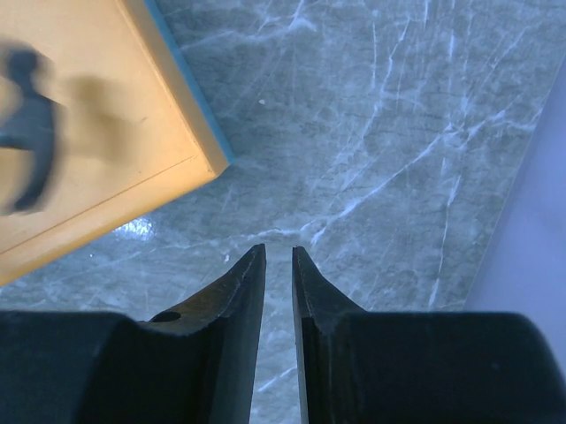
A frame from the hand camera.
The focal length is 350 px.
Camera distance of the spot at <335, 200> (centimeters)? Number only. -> 33.9
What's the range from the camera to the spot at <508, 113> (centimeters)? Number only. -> 33.6
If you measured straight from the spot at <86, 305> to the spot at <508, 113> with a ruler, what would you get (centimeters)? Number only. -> 45.6
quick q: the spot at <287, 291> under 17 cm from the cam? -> no
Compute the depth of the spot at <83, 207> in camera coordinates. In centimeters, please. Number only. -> 17.9
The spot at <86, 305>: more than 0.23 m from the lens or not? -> yes
